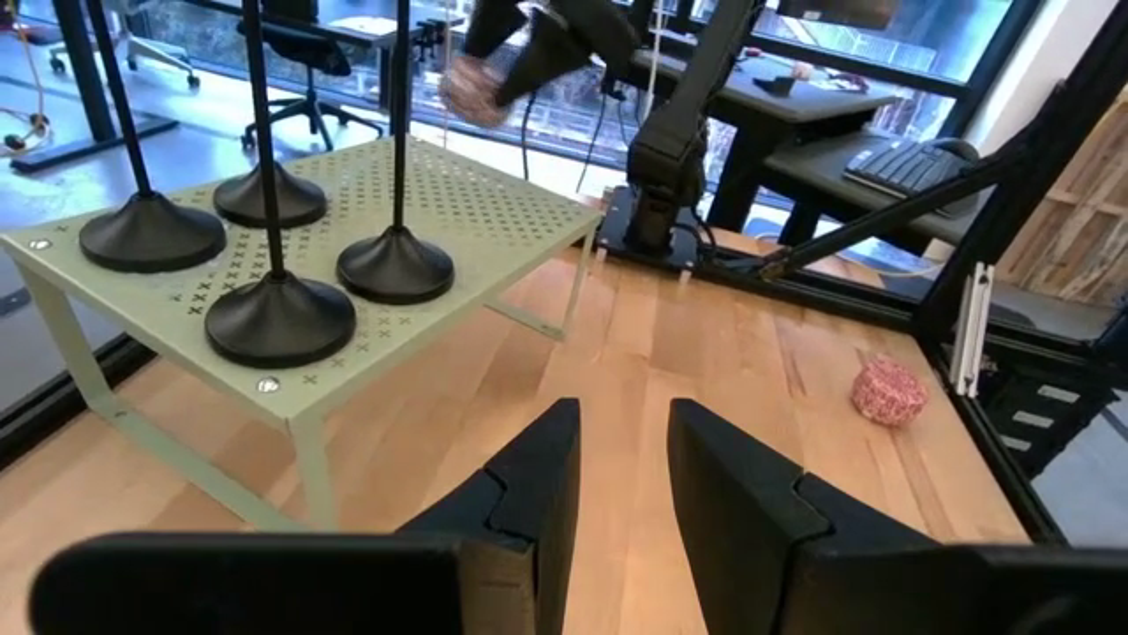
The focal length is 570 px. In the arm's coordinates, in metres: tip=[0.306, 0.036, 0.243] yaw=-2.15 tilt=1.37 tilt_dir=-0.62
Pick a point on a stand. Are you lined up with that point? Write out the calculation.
Stand: at (159, 237)
Spot straight below the gripper: below the picture
Gap right in the picture: about -0.220 m
Gap up in the picture: about 0.203 m
Picture right, in the arm's axes = (cos(yaw), sin(yaw)) = (cos(-2.15), sin(-2.15)) = (-0.547, -0.837)
Picture up, in the arm's axes = (-sin(yaw), cos(yaw)) = (0.837, -0.547)
Move = gap right * picture right + gap up * picture up = -0.220 * (-0.547, -0.837) + 0.203 * (0.837, -0.547) = (0.290, 0.073) m
Goal = tip + move = (0.306, 0.036) + (0.290, 0.073) = (0.596, 0.109) m
Distance to move = sqrt(0.290^2 + 0.073^2) = 0.299 m
Lined up (within 0.02 m)? 0.299 >= 0.02, so no
